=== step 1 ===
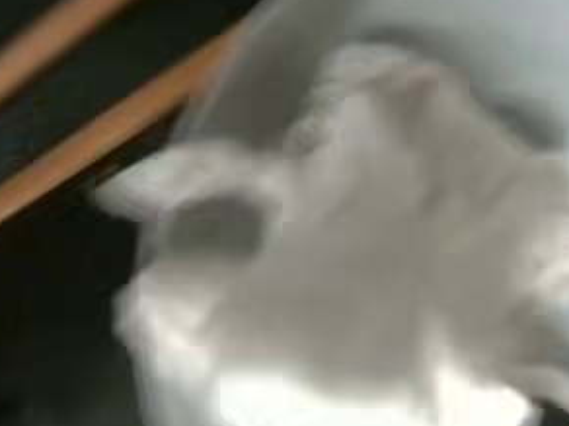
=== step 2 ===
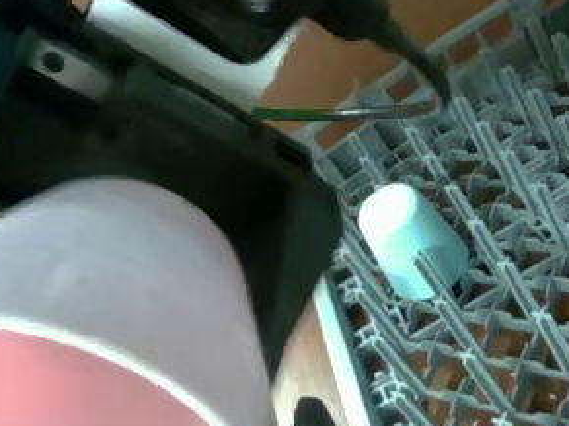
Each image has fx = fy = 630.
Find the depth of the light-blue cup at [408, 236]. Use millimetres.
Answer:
519 millimetres.
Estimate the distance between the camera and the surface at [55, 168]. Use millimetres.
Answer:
164 millimetres.
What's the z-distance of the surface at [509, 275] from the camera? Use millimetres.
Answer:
496 millimetres.
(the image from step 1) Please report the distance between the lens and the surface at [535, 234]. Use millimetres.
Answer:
129 millimetres.
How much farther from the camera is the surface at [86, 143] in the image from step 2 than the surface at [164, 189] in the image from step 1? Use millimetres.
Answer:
30 millimetres.
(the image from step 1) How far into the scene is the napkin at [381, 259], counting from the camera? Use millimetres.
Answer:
138 millimetres.
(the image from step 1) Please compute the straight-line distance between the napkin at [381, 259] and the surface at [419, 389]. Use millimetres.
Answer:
31 millimetres.
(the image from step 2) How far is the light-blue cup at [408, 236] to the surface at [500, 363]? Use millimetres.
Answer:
119 millimetres.
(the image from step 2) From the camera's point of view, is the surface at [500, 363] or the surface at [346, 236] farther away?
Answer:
The surface at [346, 236].
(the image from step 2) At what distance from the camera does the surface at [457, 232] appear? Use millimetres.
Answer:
599 millimetres.
